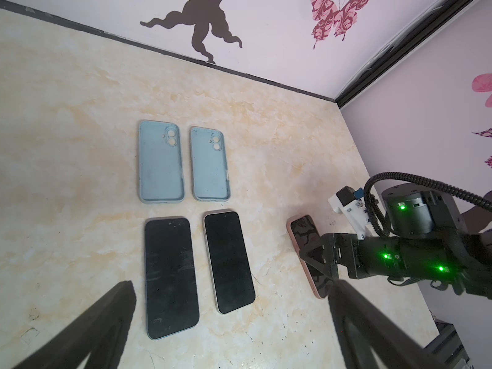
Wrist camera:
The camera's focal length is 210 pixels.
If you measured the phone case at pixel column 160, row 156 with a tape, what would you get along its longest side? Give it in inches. 6.0 inches
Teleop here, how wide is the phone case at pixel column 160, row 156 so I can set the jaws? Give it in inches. 2.9 inches
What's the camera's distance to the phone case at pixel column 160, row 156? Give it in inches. 14.8 inches
